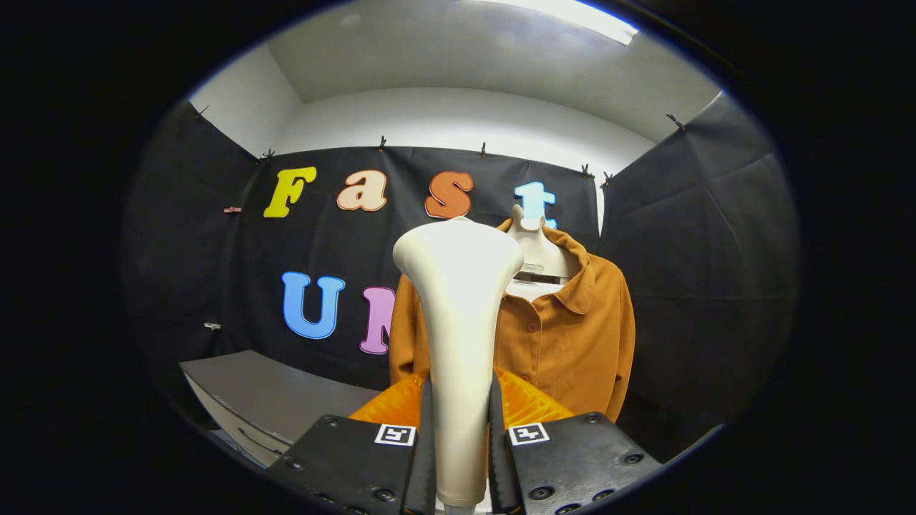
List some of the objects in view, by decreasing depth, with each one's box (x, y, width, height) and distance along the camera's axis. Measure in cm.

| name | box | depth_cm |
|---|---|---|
| black curtain | [223, 147, 375, 243] | 86.6 |
| yellow letter F | [264, 167, 52, 50] | 86.0 |
| blue letter U | [282, 272, 63, 67] | 83.4 |
| white hanger stand | [506, 205, 74, 97] | 37.1 |
| brown button-up shirt | [389, 227, 246, 194] | 32.6 |

